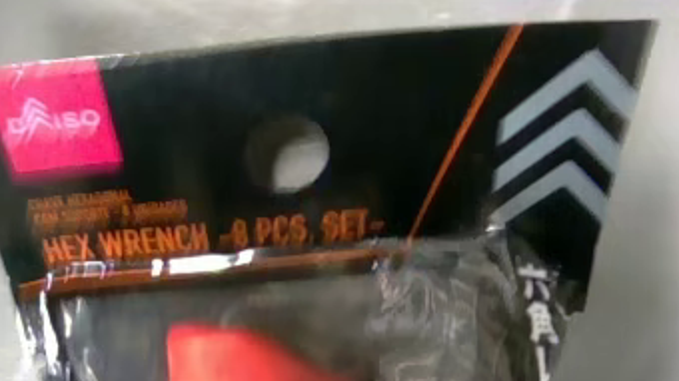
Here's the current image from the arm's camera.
How much distance separates the camera from the spot at pixel [342, 200]?
1) 27.9 centimetres
2) 4.1 centimetres
3) 14.7 centimetres
4) 7.8 centimetres
Answer: 4
How far off is the spot at pixel [496, 176] from whoever took this picture?
1) 1.4 centimetres
2) 2.4 centimetres
3) 4.4 centimetres
4) 7.9 centimetres
Answer: 4
Roughly how far is the spot at pixel [568, 210] from the spot at pixel [376, 178] in the actual scene? Use centimeters.
Answer: 2.5 centimetres
Estimate the distance from the camera to the spot at pixel [376, 178].
1) 2.3 centimetres
2) 7.7 centimetres
3) 4.3 centimetres
4) 1.3 centimetres
Answer: 2
Depth estimate for the spot at pixel [568, 210], please.
1) 17.6 centimetres
2) 3.9 centimetres
3) 8.3 centimetres
4) 1.8 centimetres
Answer: 3
Can you tell how far the spot at pixel [54, 40] is from the camera?
1) 19.7 centimetres
2) 9.2 centimetres
3) 4.3 centimetres
Answer: 2
From the spot at pixel [496, 176], how far is the spot at pixel [300, 236]? Use centimeters.
Answer: 2.4 centimetres
distance from camera to the spot at pixel [0, 318]?
1) 9.2 centimetres
2) 19.9 centimetres
Answer: 1
